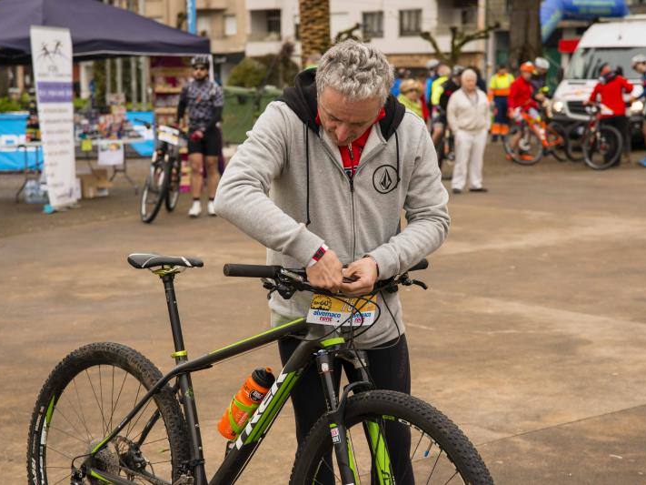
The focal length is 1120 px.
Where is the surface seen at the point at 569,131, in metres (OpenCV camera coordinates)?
(4.45, -2.00, 20.25)

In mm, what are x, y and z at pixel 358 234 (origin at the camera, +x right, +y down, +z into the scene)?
(103, -24, 3270)

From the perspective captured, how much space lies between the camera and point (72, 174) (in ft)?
47.2

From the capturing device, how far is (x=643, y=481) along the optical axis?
4.41 meters

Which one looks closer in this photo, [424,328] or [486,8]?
[424,328]

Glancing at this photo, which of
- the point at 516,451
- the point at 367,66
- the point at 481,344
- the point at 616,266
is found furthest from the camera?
the point at 616,266

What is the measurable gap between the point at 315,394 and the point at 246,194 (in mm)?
736

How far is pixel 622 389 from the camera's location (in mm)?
5678

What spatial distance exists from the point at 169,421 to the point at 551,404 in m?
2.57

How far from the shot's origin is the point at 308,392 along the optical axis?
3.44 metres

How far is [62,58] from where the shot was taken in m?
14.1

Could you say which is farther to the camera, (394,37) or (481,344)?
(394,37)

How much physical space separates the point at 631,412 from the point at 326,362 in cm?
270

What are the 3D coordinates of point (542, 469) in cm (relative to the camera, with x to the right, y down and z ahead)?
(89, 92, 455)

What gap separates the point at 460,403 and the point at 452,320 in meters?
1.89

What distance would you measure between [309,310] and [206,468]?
1.34 m

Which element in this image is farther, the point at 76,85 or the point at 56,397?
the point at 76,85

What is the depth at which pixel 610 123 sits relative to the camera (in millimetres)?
19073

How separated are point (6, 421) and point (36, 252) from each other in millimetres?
5505

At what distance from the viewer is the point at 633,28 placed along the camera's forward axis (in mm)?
22570

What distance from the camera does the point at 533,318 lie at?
740 centimetres

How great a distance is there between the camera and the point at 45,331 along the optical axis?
23.8 feet

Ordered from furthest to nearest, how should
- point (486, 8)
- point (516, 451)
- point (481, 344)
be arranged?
1. point (486, 8)
2. point (481, 344)
3. point (516, 451)
